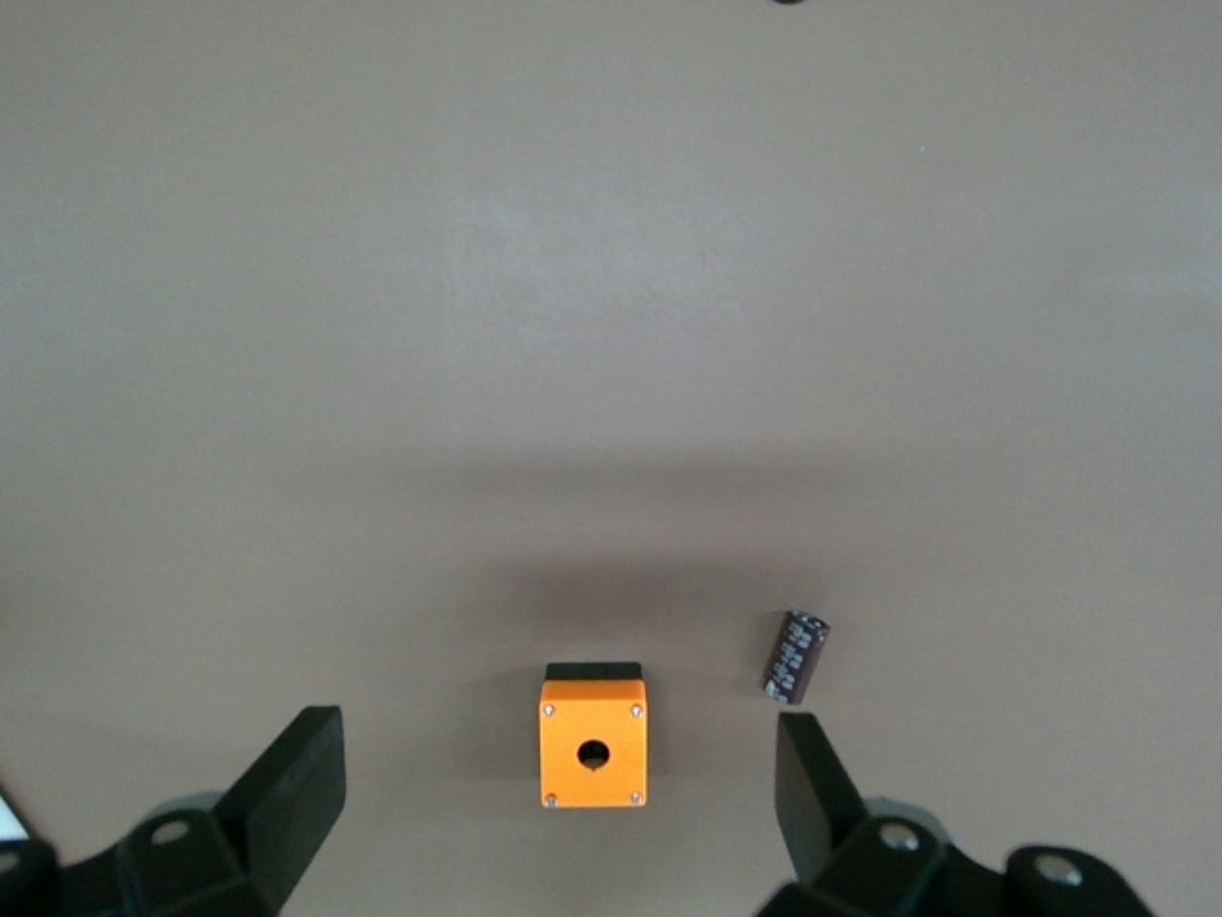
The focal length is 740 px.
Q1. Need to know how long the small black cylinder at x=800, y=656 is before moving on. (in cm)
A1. 7.0 cm end to end.

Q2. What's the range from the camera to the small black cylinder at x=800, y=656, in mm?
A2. Approximately 531 mm.

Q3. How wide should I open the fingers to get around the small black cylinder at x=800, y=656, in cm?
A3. Close to 3.4 cm.

